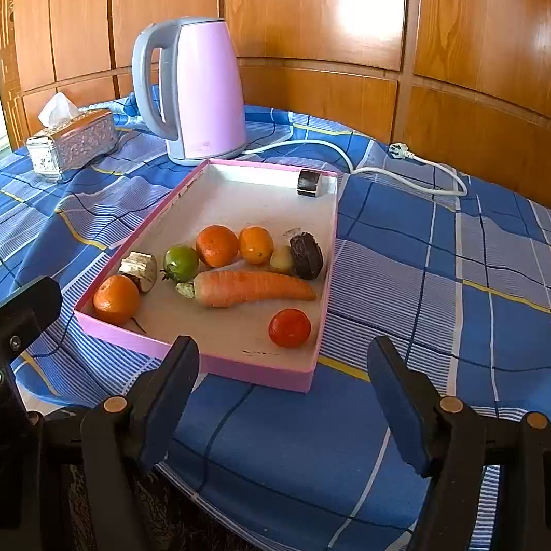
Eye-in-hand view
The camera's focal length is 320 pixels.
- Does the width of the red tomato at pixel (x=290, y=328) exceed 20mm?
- Yes.
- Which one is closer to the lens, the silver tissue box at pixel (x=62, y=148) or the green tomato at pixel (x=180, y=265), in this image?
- The green tomato.
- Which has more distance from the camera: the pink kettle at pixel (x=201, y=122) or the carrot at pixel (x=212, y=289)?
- The pink kettle is farther.
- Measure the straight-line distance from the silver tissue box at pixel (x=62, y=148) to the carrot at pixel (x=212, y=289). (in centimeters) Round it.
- About 47cm, straight-line.
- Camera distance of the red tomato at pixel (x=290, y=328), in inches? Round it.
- Looks like 9in.
